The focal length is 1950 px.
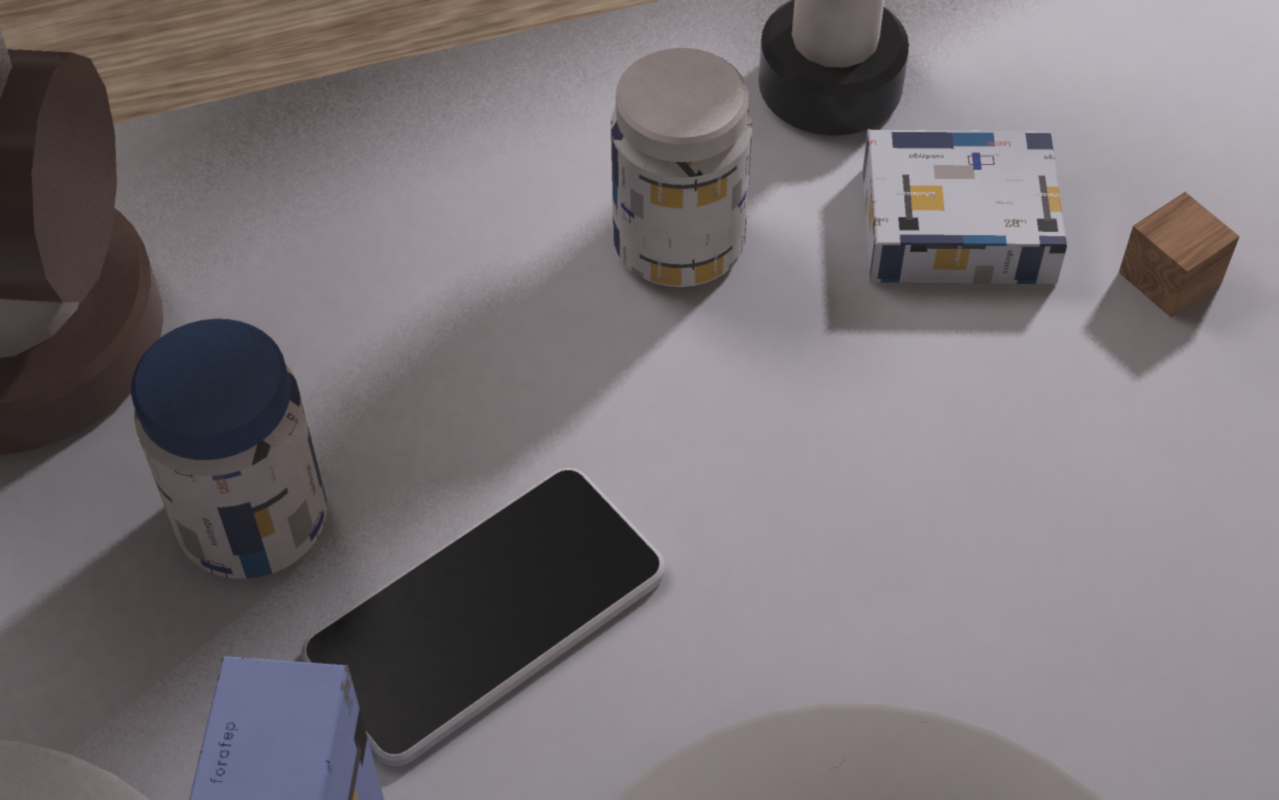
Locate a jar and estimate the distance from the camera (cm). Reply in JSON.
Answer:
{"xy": [680, 166], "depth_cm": 82.8}

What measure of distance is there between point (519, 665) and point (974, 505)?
0.207m

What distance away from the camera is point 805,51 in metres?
0.930

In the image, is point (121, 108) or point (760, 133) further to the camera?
point (121, 108)

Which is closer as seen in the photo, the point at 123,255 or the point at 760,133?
the point at 123,255

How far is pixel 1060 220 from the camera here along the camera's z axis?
0.882 metres

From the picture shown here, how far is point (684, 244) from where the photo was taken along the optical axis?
0.865 metres

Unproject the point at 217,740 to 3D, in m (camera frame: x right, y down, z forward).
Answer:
(-0.128, 0.103, 0.589)

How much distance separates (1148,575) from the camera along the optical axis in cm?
80.8

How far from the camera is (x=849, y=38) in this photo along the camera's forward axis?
0.914 m

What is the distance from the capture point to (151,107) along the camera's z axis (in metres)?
1.998

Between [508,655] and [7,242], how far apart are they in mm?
252

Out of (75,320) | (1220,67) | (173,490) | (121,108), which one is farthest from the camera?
(121,108)

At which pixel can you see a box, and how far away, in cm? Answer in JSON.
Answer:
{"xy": [962, 207], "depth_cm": 88.7}

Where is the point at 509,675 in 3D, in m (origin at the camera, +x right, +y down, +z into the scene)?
(-0.052, 0.109, 0.774)

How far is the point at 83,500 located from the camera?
2.729ft

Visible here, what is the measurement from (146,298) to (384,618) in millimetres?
186

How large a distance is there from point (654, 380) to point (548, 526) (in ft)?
0.305

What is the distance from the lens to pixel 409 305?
0.892 metres
